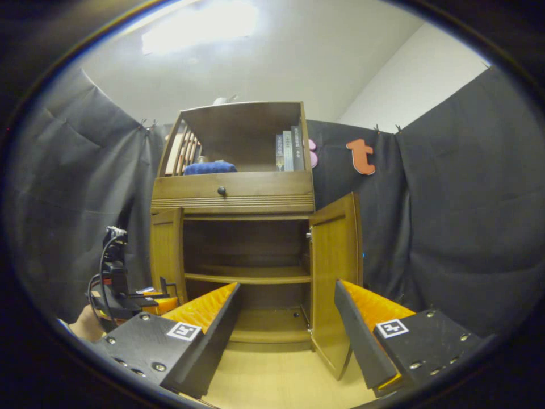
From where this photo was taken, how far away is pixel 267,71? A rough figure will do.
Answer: 164 cm
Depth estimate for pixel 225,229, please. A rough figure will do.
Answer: 90 cm
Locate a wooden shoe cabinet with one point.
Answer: 240,195
